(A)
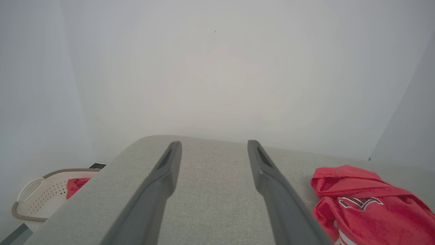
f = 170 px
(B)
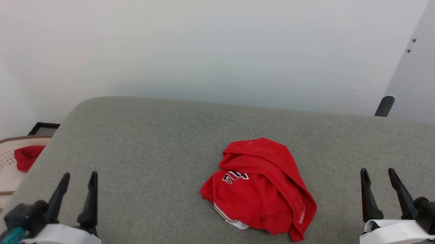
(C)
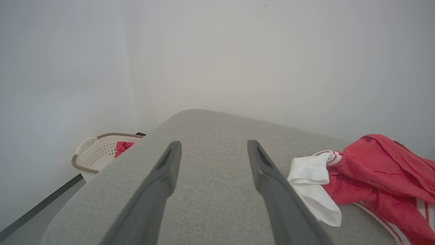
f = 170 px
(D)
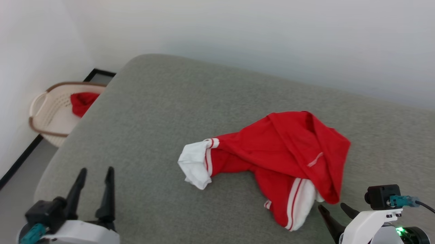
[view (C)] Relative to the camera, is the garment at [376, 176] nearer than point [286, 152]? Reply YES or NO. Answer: YES
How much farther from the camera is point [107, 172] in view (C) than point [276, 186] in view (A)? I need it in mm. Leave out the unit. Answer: 232
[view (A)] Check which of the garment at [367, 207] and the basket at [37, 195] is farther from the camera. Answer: basket
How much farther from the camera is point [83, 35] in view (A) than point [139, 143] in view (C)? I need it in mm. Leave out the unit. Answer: 223
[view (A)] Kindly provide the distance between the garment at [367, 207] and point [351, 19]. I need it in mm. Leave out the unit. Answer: 590
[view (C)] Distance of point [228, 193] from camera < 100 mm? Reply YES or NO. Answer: NO
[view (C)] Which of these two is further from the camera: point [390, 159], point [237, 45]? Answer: point [237, 45]
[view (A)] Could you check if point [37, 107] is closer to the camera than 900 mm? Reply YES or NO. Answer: YES
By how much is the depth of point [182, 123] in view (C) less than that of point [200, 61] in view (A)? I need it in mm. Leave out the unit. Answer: 137
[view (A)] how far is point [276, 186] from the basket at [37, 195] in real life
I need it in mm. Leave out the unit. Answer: 871
